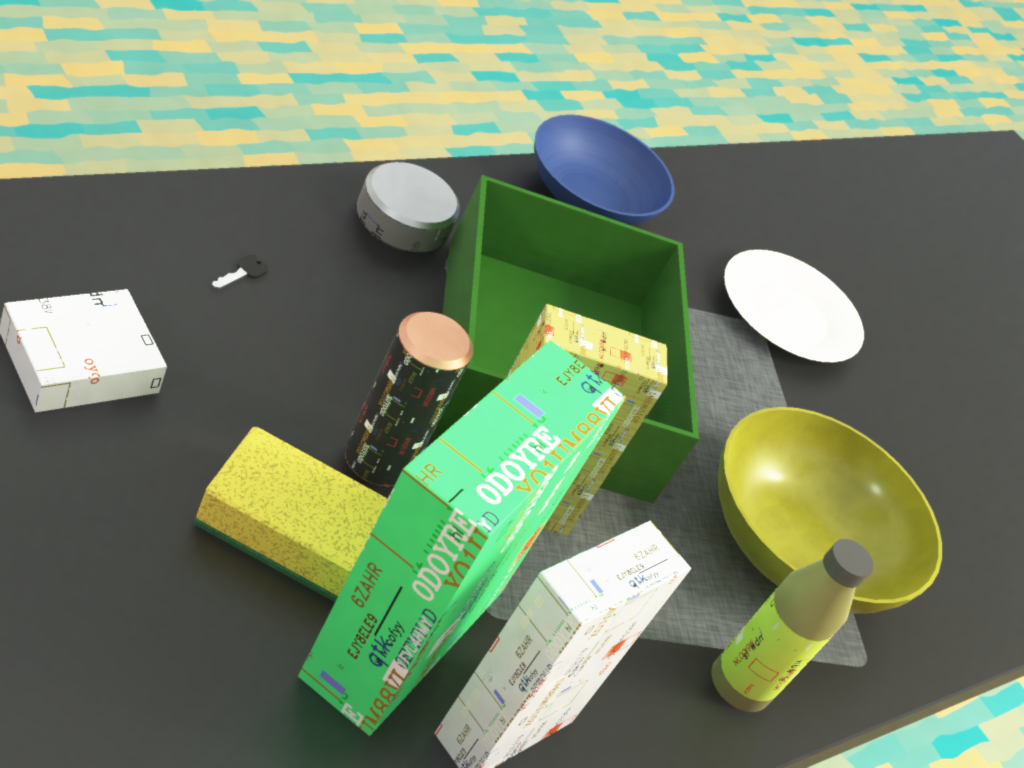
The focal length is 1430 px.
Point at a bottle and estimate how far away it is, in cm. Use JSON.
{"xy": [791, 627], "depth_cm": 95.9}
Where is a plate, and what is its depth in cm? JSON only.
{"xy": [794, 305], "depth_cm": 138.7}
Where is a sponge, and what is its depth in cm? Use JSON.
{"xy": [290, 512], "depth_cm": 93.9}
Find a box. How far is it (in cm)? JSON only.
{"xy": [457, 532], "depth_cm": 76.5}
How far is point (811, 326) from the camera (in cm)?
137.3
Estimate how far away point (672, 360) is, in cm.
117.0
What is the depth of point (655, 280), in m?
1.27
